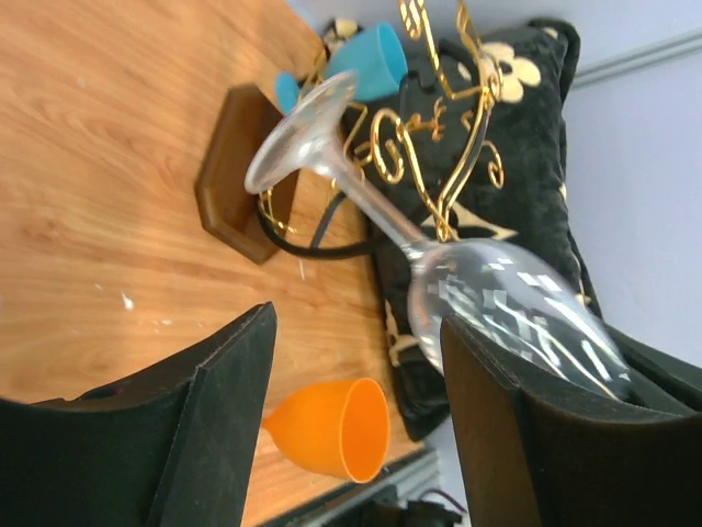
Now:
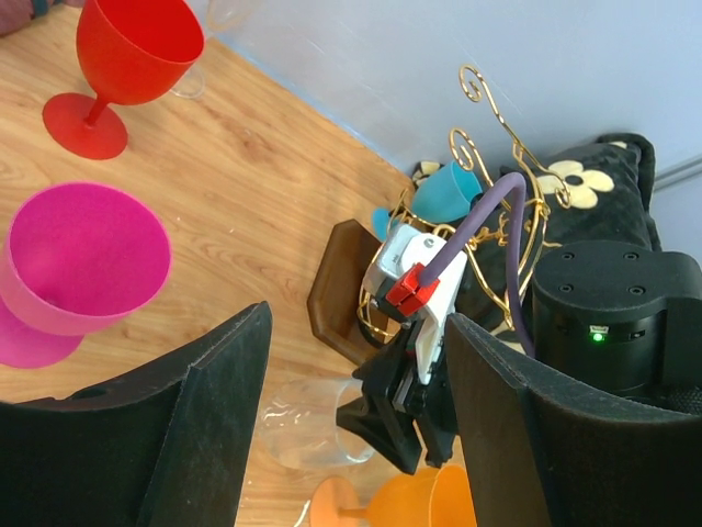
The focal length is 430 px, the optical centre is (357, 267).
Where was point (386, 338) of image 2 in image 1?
[291, 236]
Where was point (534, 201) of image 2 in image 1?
[479, 90]
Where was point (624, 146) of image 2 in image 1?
[555, 35]
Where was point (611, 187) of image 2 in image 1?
[537, 81]
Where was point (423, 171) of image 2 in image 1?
[338, 32]
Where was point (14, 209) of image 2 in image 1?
out of view
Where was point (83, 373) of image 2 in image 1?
out of view
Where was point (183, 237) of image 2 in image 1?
[3, 87]
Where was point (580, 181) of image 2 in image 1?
[510, 70]
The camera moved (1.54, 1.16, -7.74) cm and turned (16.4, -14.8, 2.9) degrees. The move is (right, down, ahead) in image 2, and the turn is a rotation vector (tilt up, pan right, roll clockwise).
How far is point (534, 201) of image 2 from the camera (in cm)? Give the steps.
Match in image 1: (479, 90)
Lens distortion: small
With the camera's turn undone = (479, 90) rotated by (-16.4, 14.8, -2.9) degrees = (590, 203)
Shift in x = 590 - 534 = 56 px
Pixels from centre = 590 - 357 = 233 px
Depth = (focal length · move right - pixels from centre · move ahead) / shift = (430 · 1.54 - 233 · (-7.74)) / 56 = (662.2 - (-1803.42)) / 56 = 2465.62 / 56 = 44.0 cm
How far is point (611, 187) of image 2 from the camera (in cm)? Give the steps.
Match in image 1: (537, 81)
Lens distortion: small
With the camera's turn undone = (537, 81) rotated by (-16.4, 14.8, -2.9) degrees = (655, 186)
Shift in x = 655 - 611 = 44 px
Pixels from centre = 655 - 357 = 298 px
Depth = (focal length · move right - pixels from centre · move ahead) / shift = (430 · 1.54 - 298 · (-7.74)) / 44 = (662.2 - (-2306.52)) / 44 = 2968.72 / 44 = 67.5 cm
